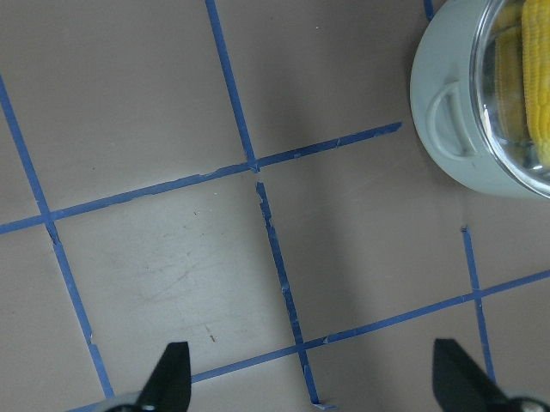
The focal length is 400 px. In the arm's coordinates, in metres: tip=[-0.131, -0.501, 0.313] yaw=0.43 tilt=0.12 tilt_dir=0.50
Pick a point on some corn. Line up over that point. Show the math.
Corn: pixel (535, 15)
Where the gripper would land: (258, 229)
Offset right in the picture ≈ 0.274 m
Offset up in the picture ≈ 0.216 m
Picture right, in the arm's axes = (cos(yaw), sin(yaw)) = (cos(0.43), sin(0.43)) = (0.909, 0.417)
Picture up, in the arm's axes = (-sin(yaw), cos(yaw)) = (-0.417, 0.909)
Move = offset right · picture right + offset up · picture up = 0.274 · (0.909, 0.417) + 0.216 · (-0.417, 0.909) = (0.159, 0.311) m
Goal = tip + move = (-0.131, -0.501) + (0.159, 0.311) = (0.028, -0.190) m
Distance to move = √(0.159² + 0.311²) = 0.349 m
Lined up before moving (within 0.02 m)? 0.349 ≥ 0.02, so no
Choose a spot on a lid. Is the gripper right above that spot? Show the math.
Lid: pixel (509, 70)
Where the gripper would land: (258, 229)
Offset right in the picture ≈ 0.280 m
Offset up in the picture ≈ 0.173 m
Picture right, in the arm's axes = (cos(yaw), sin(yaw)) = (cos(0.43), sin(0.43)) = (0.909, 0.417)
Picture up, in the arm's axes = (-sin(yaw), cos(yaw)) = (-0.417, 0.909)
Move = offset right · picture right + offset up · picture up = 0.280 · (0.909, 0.417) + 0.173 · (-0.417, 0.909) = (0.182, 0.274) m
Goal = tip + move = (-0.131, -0.501) + (0.182, 0.274) = (0.051, -0.227) m
Distance to move = √(0.182² + 0.274²) = 0.329 m
Lined up (within 0.02 m)? 0.329 ≥ 0.02, so no
